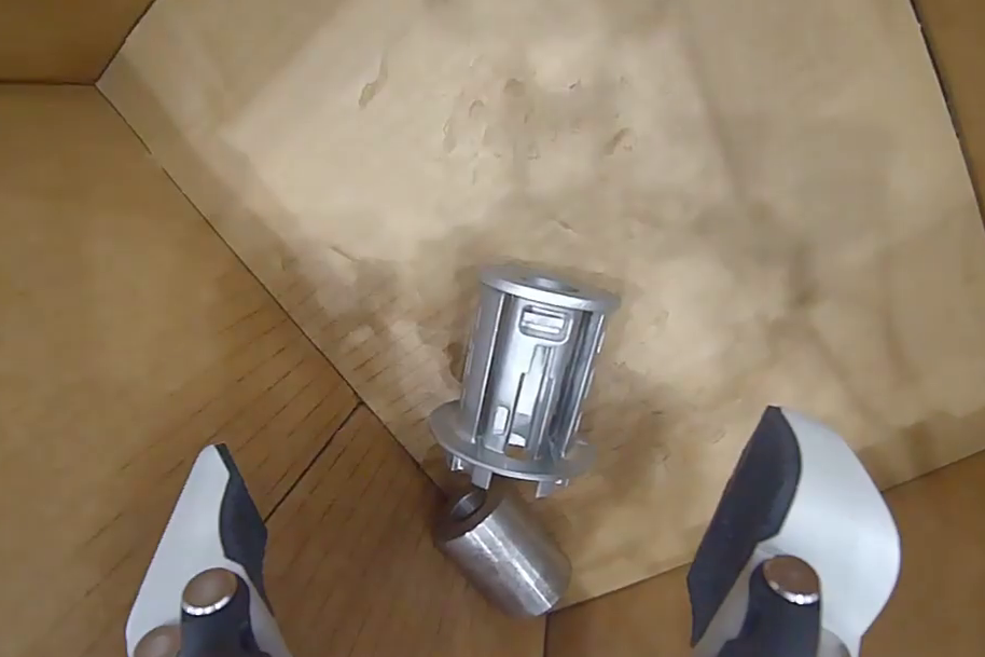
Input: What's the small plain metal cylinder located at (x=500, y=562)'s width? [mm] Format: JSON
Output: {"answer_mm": 32}
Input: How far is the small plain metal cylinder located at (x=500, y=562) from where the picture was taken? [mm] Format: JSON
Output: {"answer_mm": 200}
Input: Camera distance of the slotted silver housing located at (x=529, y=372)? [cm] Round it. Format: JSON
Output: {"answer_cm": 16}
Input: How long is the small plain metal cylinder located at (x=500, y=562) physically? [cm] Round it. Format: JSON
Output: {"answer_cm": 6}
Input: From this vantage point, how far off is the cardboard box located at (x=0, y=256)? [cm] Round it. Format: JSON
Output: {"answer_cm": 12}
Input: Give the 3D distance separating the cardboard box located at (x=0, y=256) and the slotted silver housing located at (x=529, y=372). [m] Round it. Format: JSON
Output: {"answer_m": 0.14}
